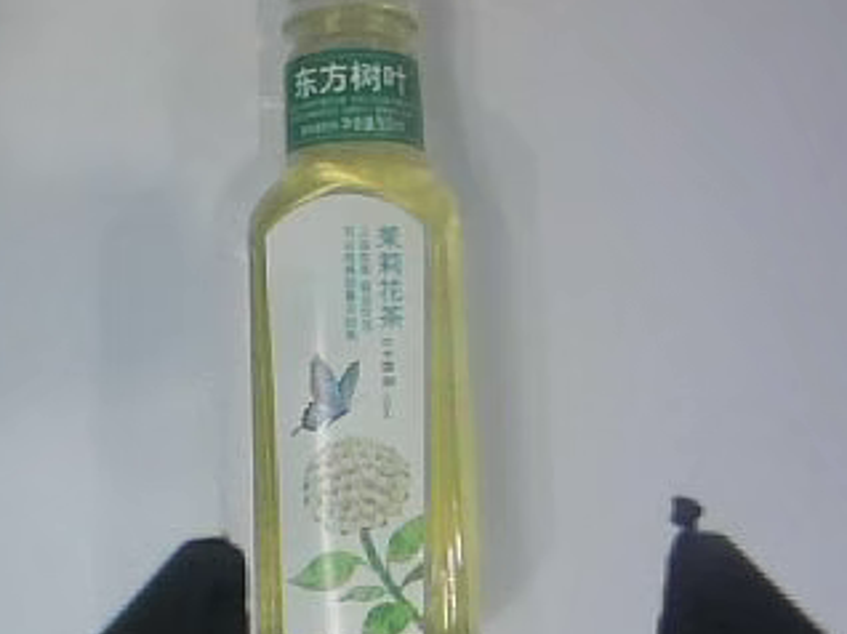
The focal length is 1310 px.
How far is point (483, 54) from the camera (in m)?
0.426
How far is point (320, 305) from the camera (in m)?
0.356
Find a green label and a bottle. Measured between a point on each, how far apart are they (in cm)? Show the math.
Green label: at (347, 97), depth ≈ 37.5 cm
Bottle: at (358, 342), depth ≈ 35.4 cm
Gap in the image plane ≈ 7.0 cm
Depth gap = 37.5 - 35.4 = 2.1 cm
Distance = √(gap in the image plane² + depth gap²) = √(7.0² + 2.1²) = 7.3 cm
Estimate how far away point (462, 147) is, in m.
0.422
